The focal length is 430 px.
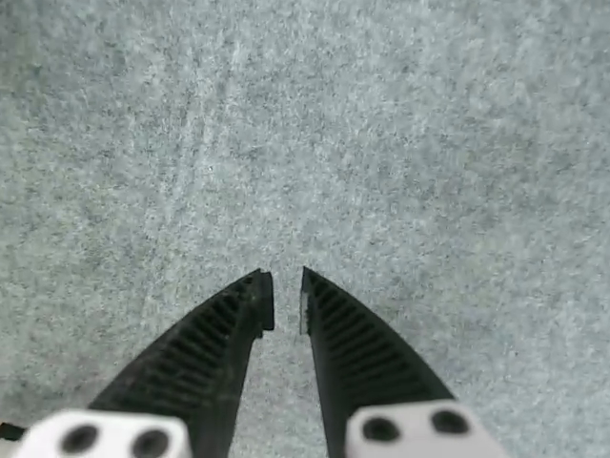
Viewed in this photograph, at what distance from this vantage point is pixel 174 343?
0.099 meters

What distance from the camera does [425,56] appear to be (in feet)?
0.598

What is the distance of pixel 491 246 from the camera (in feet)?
0.707

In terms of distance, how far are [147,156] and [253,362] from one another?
0.117m

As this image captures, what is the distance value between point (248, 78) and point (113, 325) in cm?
13.5

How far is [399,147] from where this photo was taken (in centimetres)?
19.5

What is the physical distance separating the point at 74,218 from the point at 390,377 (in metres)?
0.163

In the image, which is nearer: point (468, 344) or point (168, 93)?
point (168, 93)

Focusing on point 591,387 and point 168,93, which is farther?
point 591,387

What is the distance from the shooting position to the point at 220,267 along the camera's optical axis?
0.208m

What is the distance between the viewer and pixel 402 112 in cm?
18.9

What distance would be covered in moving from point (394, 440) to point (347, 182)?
137 mm

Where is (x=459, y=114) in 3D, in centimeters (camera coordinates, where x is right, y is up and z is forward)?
(7.1, 4.8, 19.2)

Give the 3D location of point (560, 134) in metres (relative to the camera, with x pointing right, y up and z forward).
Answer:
(0.120, 0.041, 0.199)

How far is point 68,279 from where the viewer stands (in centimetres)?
20.4

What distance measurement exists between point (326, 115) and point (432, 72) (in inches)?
1.90

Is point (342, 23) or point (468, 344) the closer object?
point (342, 23)

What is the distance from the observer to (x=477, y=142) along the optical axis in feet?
0.646

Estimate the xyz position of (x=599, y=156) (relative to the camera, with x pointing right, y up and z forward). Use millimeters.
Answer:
(141, 32, 204)

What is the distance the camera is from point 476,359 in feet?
0.782

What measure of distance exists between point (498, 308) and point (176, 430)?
7.90 inches
